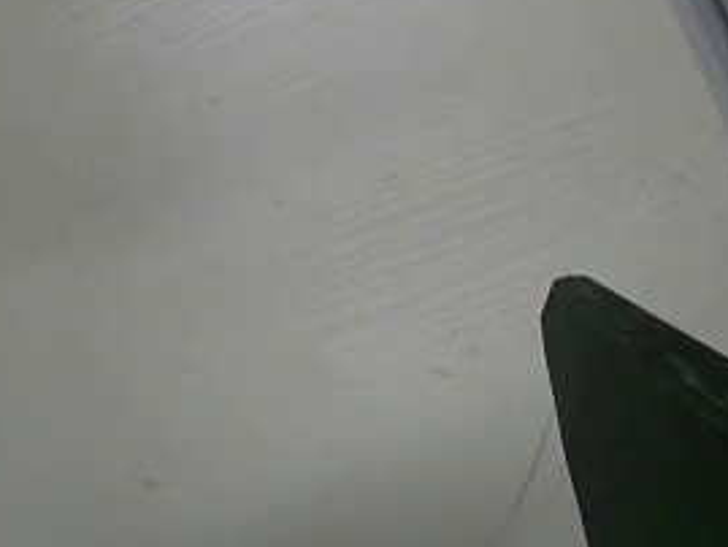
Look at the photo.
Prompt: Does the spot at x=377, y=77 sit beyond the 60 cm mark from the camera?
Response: nope

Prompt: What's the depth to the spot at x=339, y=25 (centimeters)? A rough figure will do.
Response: about 35 cm

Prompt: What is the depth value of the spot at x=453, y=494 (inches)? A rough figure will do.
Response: about 14 in

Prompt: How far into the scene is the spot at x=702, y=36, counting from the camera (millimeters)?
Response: about 355 mm

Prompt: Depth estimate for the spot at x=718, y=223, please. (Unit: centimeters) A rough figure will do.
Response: about 35 cm

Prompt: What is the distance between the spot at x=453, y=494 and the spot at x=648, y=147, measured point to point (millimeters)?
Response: about 129 mm

